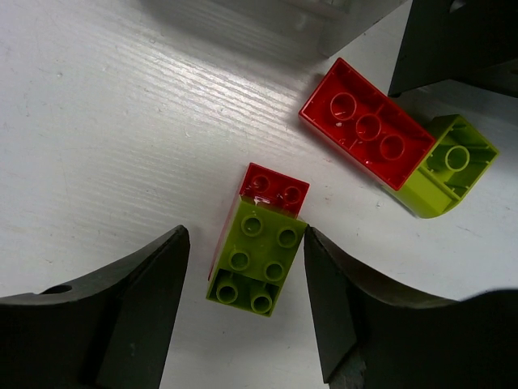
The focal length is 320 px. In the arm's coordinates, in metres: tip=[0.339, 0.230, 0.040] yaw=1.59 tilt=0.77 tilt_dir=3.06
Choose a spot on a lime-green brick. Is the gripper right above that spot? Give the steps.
Lime-green brick: pixel (256, 258)
Spot straight below the gripper: (245, 234)
Error right in the image ≈ 0.004 m
Error up in the image ≈ -0.008 m
Image right, in the arm's axes = (cos(yaw), sin(yaw)) = (cos(1.59), sin(1.59)) = (-0.019, 1.000)
Image up, in the arm's axes = (-sin(yaw), cos(yaw)) = (-1.000, -0.019)
Move = error right · image right + error up · image up = 0.004 · (-0.019, 1.000) + (-0.008) · (-1.000, -0.019) = (0.008, 0.004) m
Target = tip + move = (0.339, 0.230) + (0.008, 0.004) = (0.347, 0.234) m
Distance to move = √(0.008² + 0.004²) = 0.009 m
Lined up (within 0.02 m)? 0.009 < 0.02, so yes
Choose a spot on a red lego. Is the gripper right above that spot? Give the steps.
Red lego: pixel (354, 117)
Spot straight below the gripper: (245, 234)
Error right in the image ≈ 0.053 m
Error up in the image ≈ 0.056 m
Image right, in the arm's axes = (cos(yaw), sin(yaw)) = (cos(1.59), sin(1.59)) = (-0.019, 1.000)
Image up, in the arm's axes = (-sin(yaw), cos(yaw)) = (-1.000, -0.019)
Move = error right · image right + error up · image up = 0.053 · (-0.019, 1.000) + 0.056 · (-1.000, -0.019) = (-0.057, 0.052) m
Target = tip + move = (0.339, 0.230) + (-0.057, 0.052) = (0.282, 0.282) m
Distance to move = √((-0.057)² + 0.052²) = 0.077 m
Lined up (within 0.02 m)? 0.077 ≥ 0.02, so no
